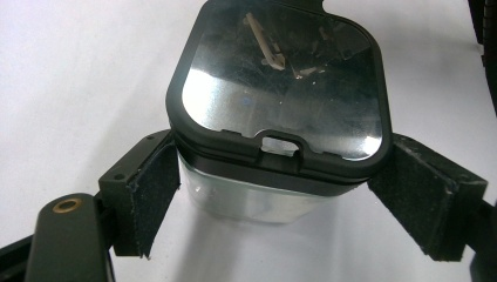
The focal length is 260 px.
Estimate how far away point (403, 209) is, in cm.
8.4
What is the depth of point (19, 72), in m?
0.173
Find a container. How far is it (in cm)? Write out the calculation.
Pixel: (277, 102)
Edge pixels: (168, 111), (388, 111)
Apparent size = 388 - 168 = 220 px
True size ≈ 7.2 cm
Depth = focal length × true size / apparent size = 260 × 7.2 / 220 = 8.5 cm
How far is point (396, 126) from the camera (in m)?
0.194
